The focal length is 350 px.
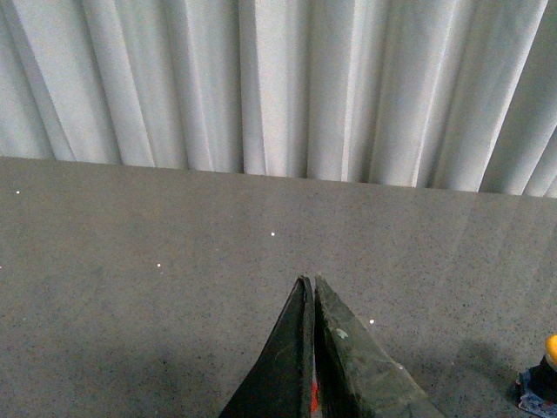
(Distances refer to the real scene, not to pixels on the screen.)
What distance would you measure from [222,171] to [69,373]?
0.479 meters

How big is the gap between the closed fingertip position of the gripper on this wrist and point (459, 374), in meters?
0.316

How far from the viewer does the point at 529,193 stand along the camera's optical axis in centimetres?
65.9

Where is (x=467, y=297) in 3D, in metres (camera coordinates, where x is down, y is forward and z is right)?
(0.102, 0.424, 0.233)

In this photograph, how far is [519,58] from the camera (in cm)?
51.6

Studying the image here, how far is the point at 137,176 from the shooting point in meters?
0.725

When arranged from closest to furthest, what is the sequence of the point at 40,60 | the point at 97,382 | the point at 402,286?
the point at 97,382 < the point at 402,286 < the point at 40,60

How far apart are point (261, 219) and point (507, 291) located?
0.360 m

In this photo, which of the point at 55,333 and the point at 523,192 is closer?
the point at 55,333

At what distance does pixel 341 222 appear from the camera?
573mm

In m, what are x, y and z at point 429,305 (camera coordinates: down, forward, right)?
(0.109, 0.413, 0.181)

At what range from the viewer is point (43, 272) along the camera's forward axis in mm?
464

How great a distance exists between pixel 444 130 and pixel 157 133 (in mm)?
546

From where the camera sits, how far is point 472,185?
0.648 m

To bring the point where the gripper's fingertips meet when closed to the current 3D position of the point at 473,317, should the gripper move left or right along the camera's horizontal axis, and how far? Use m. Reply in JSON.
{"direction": "right", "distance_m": 0.215}

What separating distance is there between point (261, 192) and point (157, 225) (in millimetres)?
204

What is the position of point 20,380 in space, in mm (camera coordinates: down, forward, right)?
(160, 331, -247)

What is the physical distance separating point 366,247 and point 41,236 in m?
0.499

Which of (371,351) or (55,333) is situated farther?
(55,333)

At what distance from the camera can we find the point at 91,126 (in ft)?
2.273

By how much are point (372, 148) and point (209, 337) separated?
469 mm

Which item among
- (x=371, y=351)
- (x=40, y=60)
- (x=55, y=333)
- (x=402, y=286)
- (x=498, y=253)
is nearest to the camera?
(x=371, y=351)

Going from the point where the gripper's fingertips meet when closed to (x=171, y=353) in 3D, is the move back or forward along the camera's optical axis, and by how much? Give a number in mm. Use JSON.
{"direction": "forward", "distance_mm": 256}

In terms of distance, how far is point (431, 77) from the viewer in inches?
21.91

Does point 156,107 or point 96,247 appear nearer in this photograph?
point 96,247

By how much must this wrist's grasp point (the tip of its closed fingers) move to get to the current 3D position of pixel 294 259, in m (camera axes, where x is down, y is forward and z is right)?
(0.043, 0.386, 0.014)

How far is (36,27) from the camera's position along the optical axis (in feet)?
1.906
